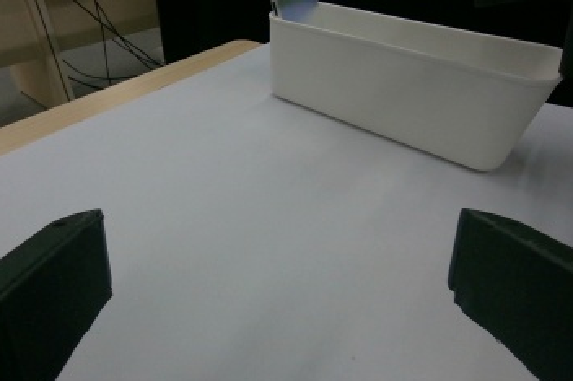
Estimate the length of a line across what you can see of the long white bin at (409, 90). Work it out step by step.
Physical size ≈ 26.0 cm
Opposite edges: (270, 61), (535, 112)
Apparent size = √((535 − 270)² + (112 − 61)²) = 270 px
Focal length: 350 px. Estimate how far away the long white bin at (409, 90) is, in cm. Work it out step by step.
Depth = focal length × physical size ÷ apparent size = 350 × 26.0 ÷ 270 = 33.7 cm
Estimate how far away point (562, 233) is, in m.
0.281
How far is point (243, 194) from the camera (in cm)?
30.9
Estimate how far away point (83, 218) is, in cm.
7.4
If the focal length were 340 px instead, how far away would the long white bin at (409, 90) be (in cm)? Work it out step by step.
Depth = focal length × physical size ÷ apparent size = 340 × 26.0 ÷ 270 = 32.7 cm
